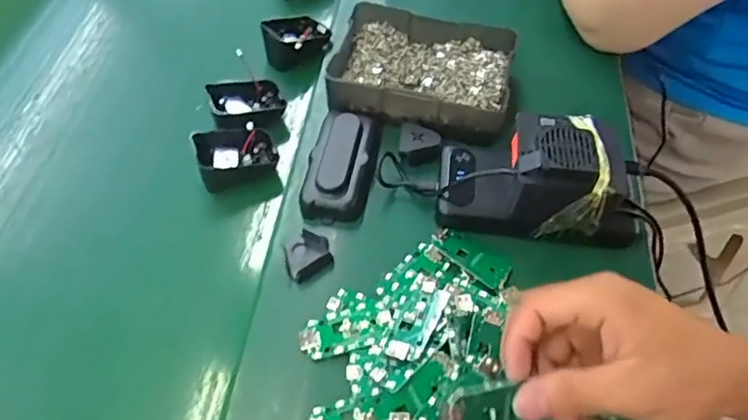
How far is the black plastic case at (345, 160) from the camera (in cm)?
47.5
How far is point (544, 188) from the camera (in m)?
0.398
